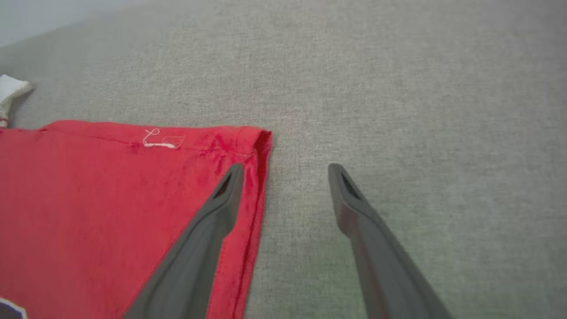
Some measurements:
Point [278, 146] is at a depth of 14.1 cm.
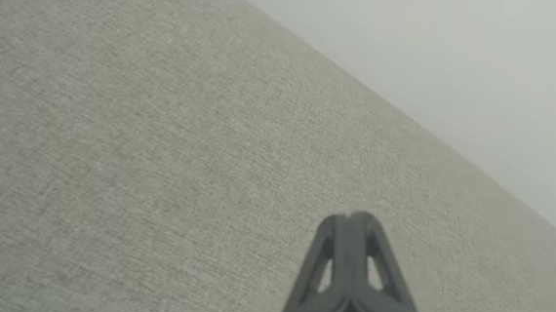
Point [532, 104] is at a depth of 60.4 cm.
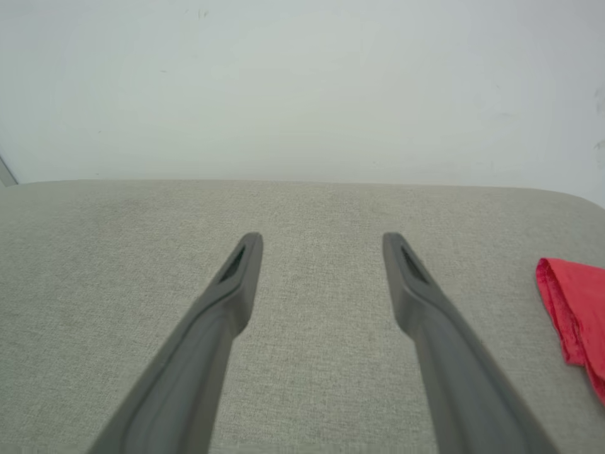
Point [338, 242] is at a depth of 35.9 cm.
